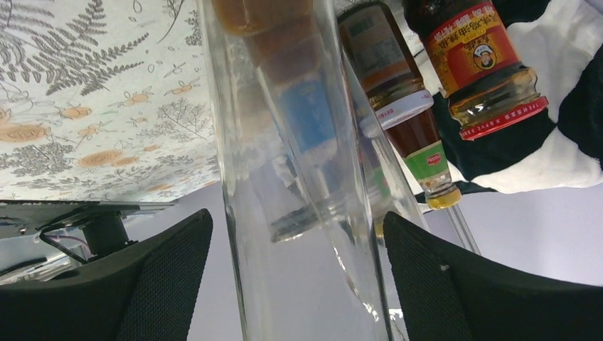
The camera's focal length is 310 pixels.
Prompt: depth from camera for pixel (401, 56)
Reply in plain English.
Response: Around 24 centimeters.

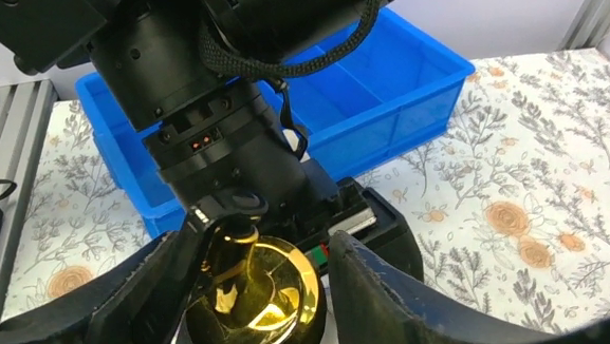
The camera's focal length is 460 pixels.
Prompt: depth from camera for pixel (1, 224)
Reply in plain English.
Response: Around 41 centimeters.

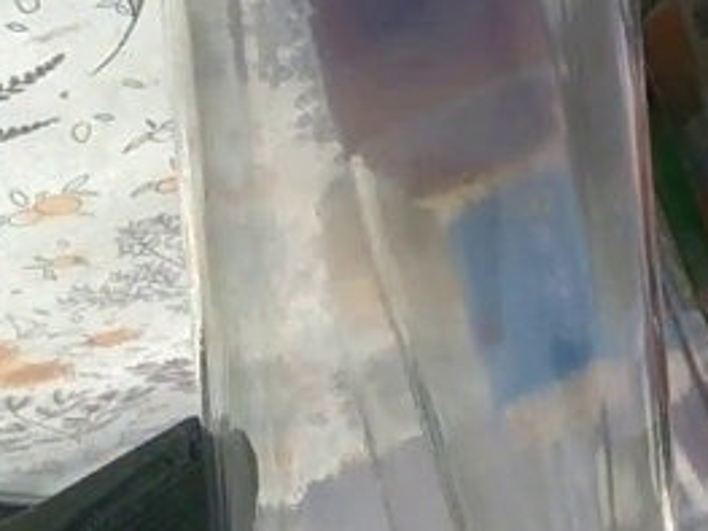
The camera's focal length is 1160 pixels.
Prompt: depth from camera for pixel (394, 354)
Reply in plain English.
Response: Around 12 centimeters.

